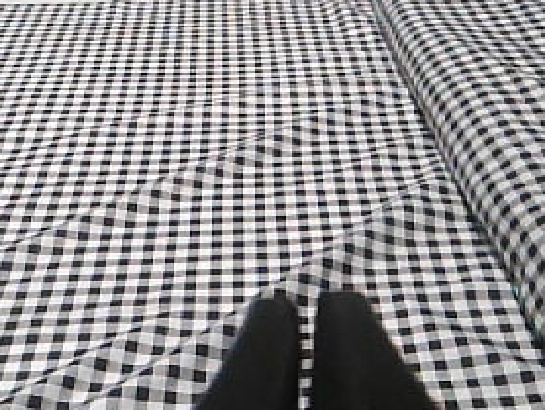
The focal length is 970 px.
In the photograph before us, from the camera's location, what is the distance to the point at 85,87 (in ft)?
3.922

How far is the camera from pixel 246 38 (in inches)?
51.11

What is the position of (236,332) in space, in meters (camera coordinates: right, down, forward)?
(-0.029, 0.102, 0.792)

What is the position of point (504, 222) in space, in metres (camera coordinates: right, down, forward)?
(0.199, 0.015, 0.827)

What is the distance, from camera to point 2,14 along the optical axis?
4.620 feet

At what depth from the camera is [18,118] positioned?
3.709 ft

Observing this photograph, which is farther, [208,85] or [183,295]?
[208,85]

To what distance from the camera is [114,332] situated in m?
0.804

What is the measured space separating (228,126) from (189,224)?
195mm

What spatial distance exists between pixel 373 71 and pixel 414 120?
0.460ft

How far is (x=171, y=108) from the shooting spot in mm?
1131

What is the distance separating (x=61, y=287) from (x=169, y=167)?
21.1cm

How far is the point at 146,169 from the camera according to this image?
3.346 feet

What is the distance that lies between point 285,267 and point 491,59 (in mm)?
351

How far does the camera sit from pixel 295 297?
827 millimetres

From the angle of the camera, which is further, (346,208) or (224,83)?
(224,83)

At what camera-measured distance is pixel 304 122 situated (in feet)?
3.555

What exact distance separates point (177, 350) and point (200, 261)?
12.1cm

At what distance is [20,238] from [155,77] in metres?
0.353

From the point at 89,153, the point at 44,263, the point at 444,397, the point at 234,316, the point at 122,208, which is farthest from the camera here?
the point at 89,153

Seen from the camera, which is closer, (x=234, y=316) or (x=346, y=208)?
(x=234, y=316)

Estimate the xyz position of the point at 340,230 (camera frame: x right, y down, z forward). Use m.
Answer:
(0.064, 0.024, 0.912)

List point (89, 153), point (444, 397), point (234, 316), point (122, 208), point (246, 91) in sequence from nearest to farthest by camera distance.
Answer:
point (444, 397) → point (234, 316) → point (122, 208) → point (89, 153) → point (246, 91)
